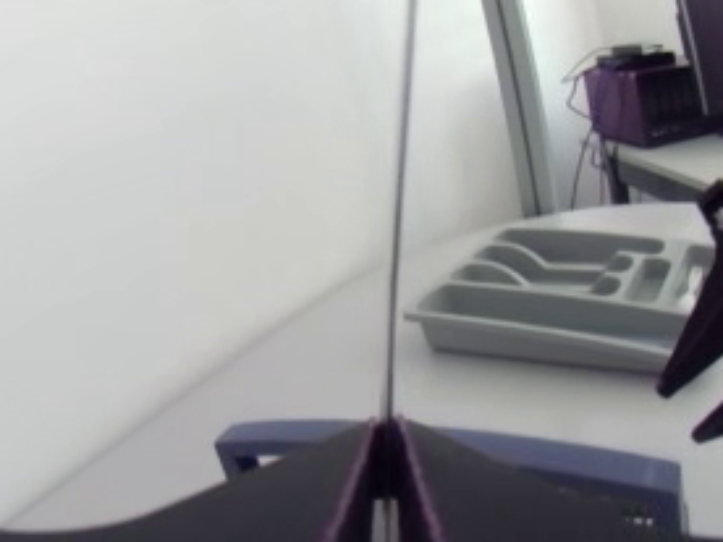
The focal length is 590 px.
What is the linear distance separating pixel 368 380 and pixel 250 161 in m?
0.39

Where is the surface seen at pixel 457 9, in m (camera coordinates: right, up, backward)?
(0.219, 0.618, -1.289)

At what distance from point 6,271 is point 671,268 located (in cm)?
79.3

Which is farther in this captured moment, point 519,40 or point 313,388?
point 519,40

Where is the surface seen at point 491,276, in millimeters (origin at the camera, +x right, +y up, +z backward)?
(173, -6, -781)

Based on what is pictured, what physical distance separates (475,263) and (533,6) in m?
1.19

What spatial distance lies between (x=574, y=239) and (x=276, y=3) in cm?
59.5

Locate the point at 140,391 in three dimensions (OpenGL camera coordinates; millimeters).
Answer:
(-295, -157, -739)

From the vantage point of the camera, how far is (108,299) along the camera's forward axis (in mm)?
705

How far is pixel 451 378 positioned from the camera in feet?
2.13

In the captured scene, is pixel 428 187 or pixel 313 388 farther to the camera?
pixel 428 187

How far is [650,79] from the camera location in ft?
4.15

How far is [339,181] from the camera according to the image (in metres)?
1.02

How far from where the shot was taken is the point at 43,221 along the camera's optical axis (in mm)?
633

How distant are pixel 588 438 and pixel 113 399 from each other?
1.863ft

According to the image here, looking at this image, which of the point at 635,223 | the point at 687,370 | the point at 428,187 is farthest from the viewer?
the point at 428,187

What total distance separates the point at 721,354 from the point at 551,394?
342mm

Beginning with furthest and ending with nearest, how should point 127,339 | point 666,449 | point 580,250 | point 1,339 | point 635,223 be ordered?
point 635,223, point 580,250, point 127,339, point 1,339, point 666,449

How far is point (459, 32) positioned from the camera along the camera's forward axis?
1301mm

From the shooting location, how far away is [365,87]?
1061mm

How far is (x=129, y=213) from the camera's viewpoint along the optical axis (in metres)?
0.72

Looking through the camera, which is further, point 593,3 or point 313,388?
point 593,3

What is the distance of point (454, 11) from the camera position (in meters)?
1.28
